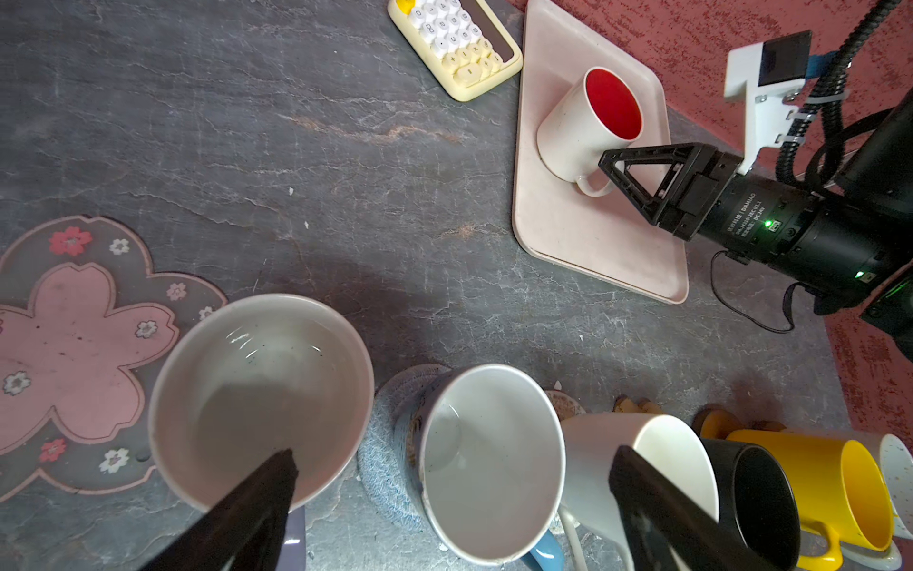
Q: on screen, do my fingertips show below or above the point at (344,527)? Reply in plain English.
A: In the photo, the fingertips are above the point at (344,527).
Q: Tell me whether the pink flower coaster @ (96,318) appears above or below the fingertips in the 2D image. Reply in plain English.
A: The pink flower coaster @ (96,318) appears above the fingertips in the 2D image.
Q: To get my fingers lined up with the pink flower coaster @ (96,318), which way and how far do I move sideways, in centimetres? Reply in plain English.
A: Should be 21.2 cm to the left.
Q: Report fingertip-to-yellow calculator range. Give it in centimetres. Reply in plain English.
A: 39.8 cm in a straight line.
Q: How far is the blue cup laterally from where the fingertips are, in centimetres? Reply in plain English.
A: My estimate is 2.0 cm to the right.
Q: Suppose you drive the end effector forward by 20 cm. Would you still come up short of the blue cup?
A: No.
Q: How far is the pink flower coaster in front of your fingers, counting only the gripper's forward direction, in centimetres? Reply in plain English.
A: Roughly 10.5 cm.
